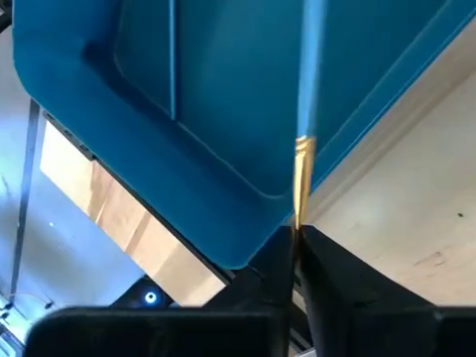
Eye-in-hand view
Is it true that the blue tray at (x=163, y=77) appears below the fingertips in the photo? No.
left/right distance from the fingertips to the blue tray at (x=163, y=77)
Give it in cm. Roughly 8.4 cm left for the blue tray at (x=163, y=77).
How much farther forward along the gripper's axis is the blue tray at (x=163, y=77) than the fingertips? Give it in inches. 5.6 in along the approach axis.
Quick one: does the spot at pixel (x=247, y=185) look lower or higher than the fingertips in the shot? In the shot, the spot at pixel (x=247, y=185) appears higher than the fingertips.
